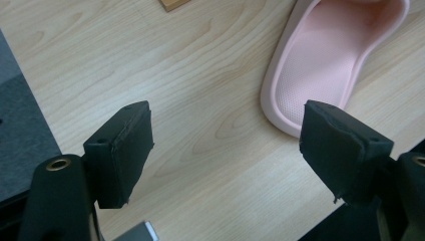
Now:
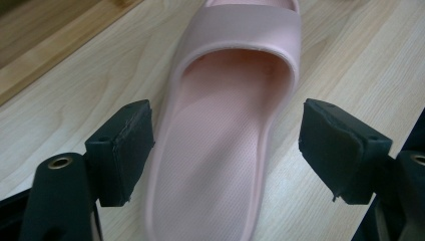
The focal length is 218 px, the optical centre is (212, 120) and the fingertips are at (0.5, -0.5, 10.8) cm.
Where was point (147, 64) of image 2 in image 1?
[273, 3]
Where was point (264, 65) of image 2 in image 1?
[366, 17]
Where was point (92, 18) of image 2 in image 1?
out of view
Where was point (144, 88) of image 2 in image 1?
[268, 19]
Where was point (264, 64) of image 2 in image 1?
[366, 18]
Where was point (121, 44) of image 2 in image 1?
out of view
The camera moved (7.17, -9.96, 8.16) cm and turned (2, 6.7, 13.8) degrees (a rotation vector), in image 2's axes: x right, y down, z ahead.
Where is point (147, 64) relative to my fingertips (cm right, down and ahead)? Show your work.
Match in image 1: (273, 3)
Lens distortion: small
With the camera's turn undone = (273, 3) rotated by (-2, -6.7, -13.8) degrees = (218, 7)
Parallax in x = 218 − 147 = 71 px
Pixels from centre = 218 − 212 = 6 px
Depth = (focal length × move right − pixels from centre × move ahead) / parallax = (218 × 7.17 − 6 × 8.16) / 71 = (1563.06 − 48.96) / 71 = 1514.1 / 71 = 21.3 cm
Right of the camera = (x − centre x) × depth / focal length = (147 − 212) × 21.3 / 218 = -6.4 cm
Down from the camera = (y − centre y) × depth / focal length = (64 − 120) × 21.3 / 218 = -5.5 cm
Offset = (right, down, depth) − fingertips = (-6.4, -5.5, 21.3) − (0.5, -0.5, 10.8) = (-6.9, -5.0, 10.5) cm
Is that point where the fingertips would close? no
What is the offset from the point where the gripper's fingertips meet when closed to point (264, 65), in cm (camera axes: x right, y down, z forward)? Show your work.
Match in image 1: (366, 17)
Lens distortion: small
With the camera's turn undone = (366, 17) rotated by (-2, -6.7, -13.8) degrees = (304, 4)
Parallax in y = 4 − 65 = -61 px
Pixels from centre = 4 − 120 = -116 px
Depth = (focal length × move down − pixels from centre × move ahead) / parallax = (218 × (-9.96) − (-116) × 8.16) / (-61) = (-2171.28 − (-946.56)) / (-61) = -1224.72 / (-61) = 20.1 cm
Right of the camera = (x − centre x) × depth / focal length = (264 − 212) × 20.1 / 218 = 4.8 cm
Down from the camera = (y − centre y) × depth / focal length = (65 − 120) × 20.1 / 218 = -5.1 cm
Offset = (right, down, depth) − fingertips = (4.8, -5.1, 20.1) − (0.5, -0.5, 10.8) = (4.3, -4.6, 9.3) cm
Is that point where the fingertips would close? no
